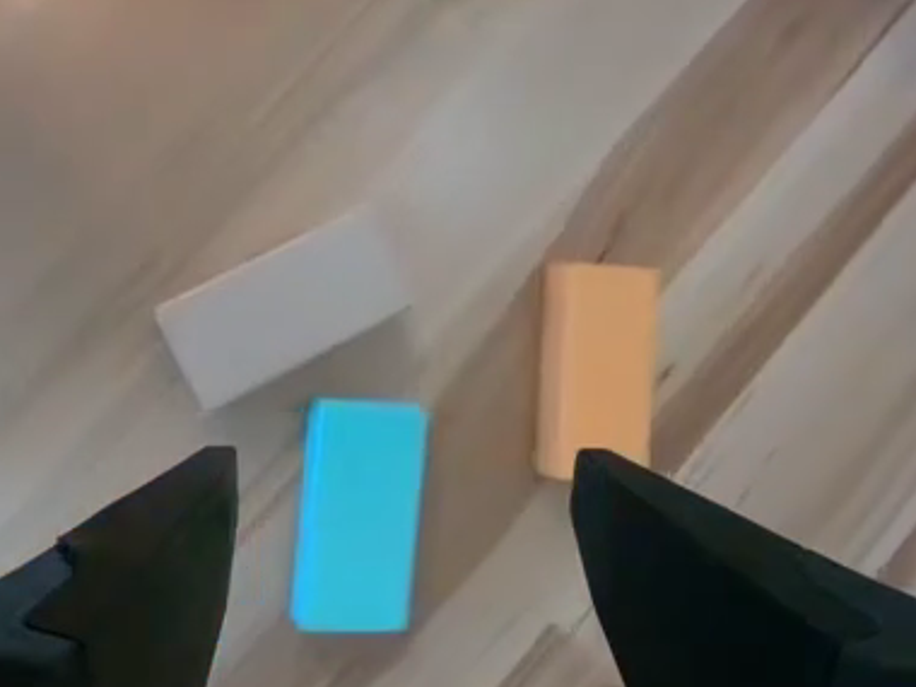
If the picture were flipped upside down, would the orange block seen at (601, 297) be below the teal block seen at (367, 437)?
Yes.
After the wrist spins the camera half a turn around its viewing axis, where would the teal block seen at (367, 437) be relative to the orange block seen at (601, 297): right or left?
Right.
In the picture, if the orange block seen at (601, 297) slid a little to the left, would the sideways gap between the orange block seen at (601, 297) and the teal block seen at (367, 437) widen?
No.
